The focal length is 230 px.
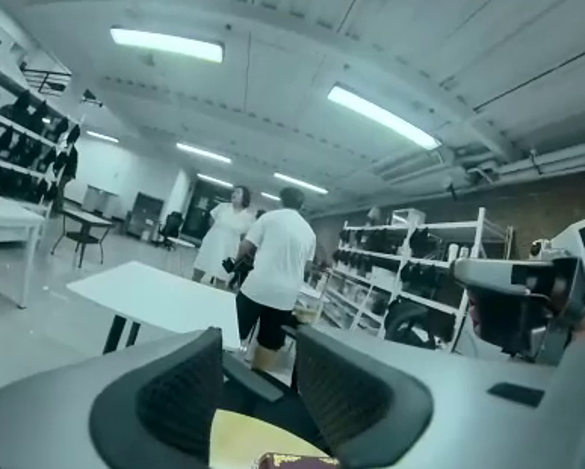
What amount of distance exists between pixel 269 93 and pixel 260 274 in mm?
2320

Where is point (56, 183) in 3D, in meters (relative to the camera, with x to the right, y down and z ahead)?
(-3.130, -0.656, 2.049)

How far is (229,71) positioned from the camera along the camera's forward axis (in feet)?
7.511

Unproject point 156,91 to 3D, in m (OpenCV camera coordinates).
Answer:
(-2.128, -2.324, 2.866)

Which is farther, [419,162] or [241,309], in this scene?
[419,162]

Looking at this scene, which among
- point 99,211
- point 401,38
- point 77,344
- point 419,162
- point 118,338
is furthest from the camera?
point 99,211

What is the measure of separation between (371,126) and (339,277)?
2.692m

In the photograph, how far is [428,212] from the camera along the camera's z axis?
3490 millimetres

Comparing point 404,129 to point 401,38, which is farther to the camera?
point 404,129

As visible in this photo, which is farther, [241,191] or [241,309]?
[241,191]

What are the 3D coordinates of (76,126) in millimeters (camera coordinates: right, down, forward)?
(-2851, -1453, 2040)

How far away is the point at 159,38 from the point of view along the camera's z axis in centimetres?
137.7

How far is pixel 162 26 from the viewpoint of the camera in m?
1.541

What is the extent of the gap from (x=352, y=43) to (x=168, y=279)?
7.384 ft

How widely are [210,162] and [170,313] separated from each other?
4227 mm

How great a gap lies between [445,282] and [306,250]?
232.5cm

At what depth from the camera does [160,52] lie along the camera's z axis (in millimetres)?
1993

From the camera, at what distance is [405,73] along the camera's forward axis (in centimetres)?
165.6

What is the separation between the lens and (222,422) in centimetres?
44.3

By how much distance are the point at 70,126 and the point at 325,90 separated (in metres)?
3.300

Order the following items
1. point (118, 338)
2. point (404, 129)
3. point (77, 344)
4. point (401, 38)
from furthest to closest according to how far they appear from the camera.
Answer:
1. point (404, 129)
2. point (401, 38)
3. point (77, 344)
4. point (118, 338)

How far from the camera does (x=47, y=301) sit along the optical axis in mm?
1265

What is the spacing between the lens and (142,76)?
99.02 inches
